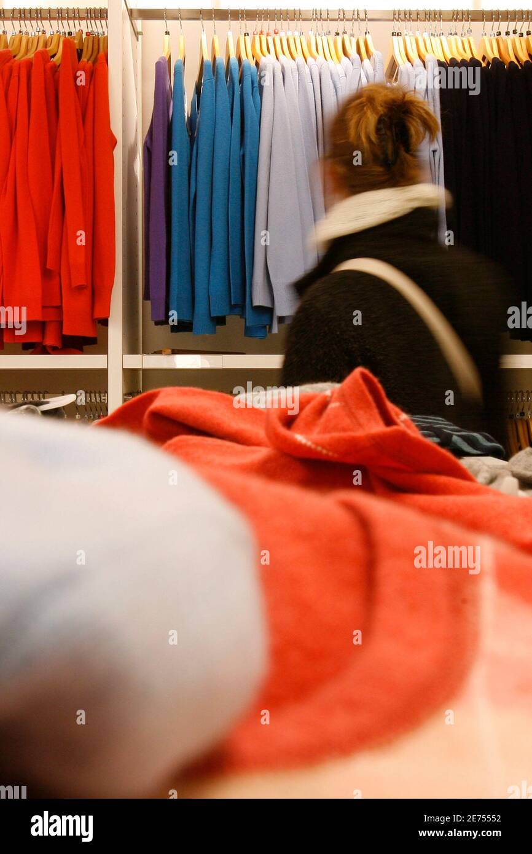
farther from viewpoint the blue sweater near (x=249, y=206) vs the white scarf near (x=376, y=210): the blue sweater
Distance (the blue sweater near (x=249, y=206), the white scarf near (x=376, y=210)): 100.3 cm
